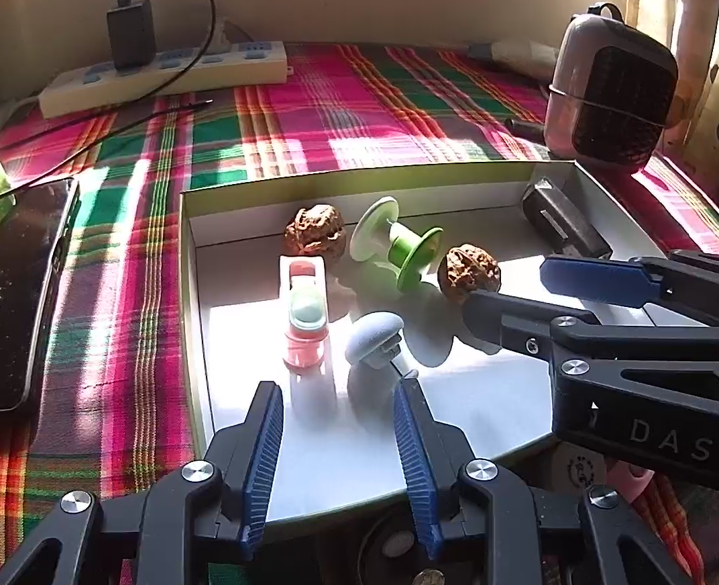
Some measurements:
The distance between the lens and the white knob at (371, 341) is 145 millimetres.
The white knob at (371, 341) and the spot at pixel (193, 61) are 324 millimetres apart.
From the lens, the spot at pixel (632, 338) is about 92 millimetres away.
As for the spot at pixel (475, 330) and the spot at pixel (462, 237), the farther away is the spot at pixel (462, 237).
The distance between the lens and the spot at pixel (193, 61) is 314 millimetres.
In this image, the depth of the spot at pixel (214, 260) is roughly 193 millimetres.
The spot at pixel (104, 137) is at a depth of 256 millimetres.
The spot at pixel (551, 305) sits 126 millimetres from the camera.
